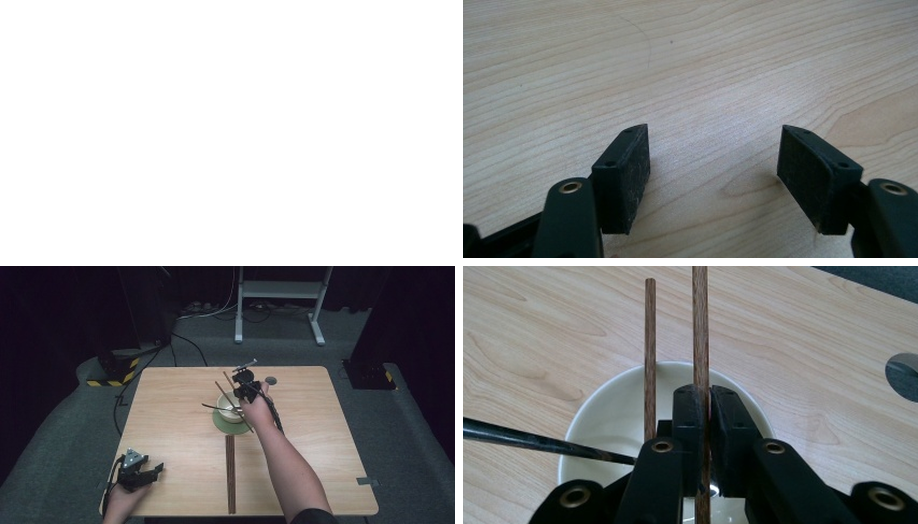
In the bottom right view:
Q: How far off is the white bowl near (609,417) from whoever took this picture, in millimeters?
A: 167 mm
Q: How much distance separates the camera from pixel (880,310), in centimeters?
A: 26.7 cm
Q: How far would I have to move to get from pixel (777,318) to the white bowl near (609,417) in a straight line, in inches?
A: 7.6 in
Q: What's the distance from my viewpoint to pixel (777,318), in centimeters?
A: 26.1 cm
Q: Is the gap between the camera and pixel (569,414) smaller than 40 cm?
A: Yep
